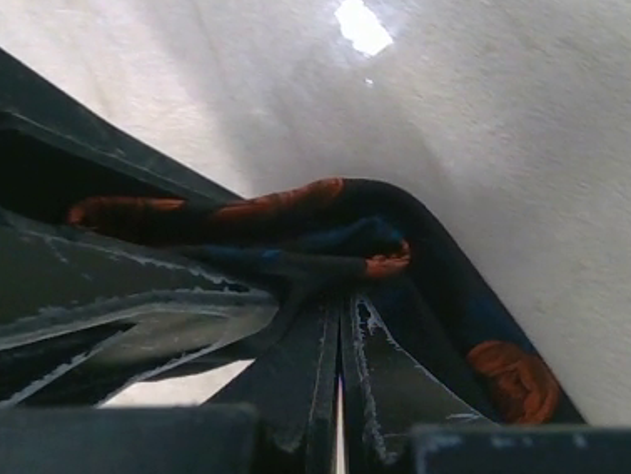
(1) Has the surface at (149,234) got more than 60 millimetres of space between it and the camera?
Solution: yes
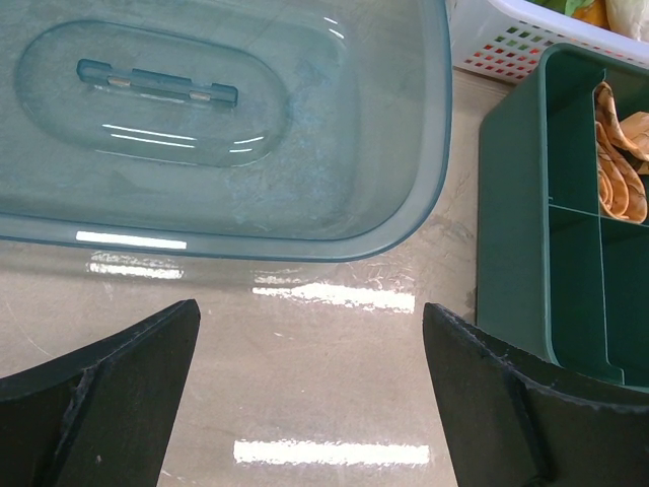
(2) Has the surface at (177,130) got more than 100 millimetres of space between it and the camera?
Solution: yes
